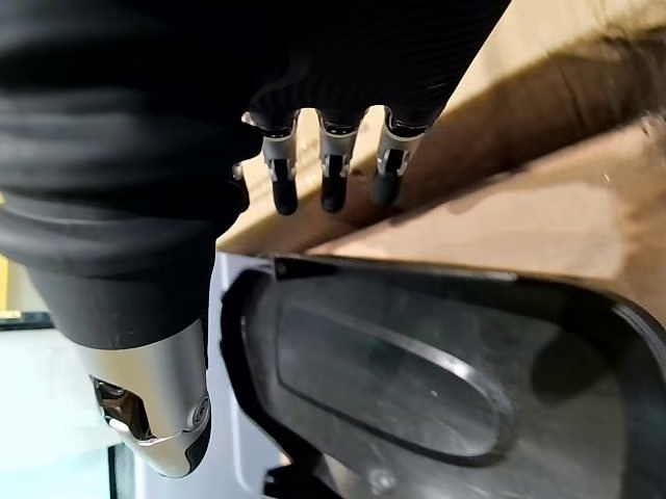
[request] What is the depth value of the spot at (93, 342), in millimetres? No need to be exact.
[reply] 65
[request] As seen in the photo, which lies farther from the camera: the spot at (655, 475) or the spot at (123, 299)?
[reply] spot at (655, 475)
[request] I'm trying to tell which is farther from the camera, the spot at (363, 69) or the spot at (288, 143).
[reply] spot at (288, 143)
[request] Find the depth of the spot at (275, 110). Answer in millimetres. No need to be exact.
[reply] 91
[request] Between the spot at (585, 402) and the spot at (123, 299), what's the distance, in millimetres? No need to be exact.
[reply] 137
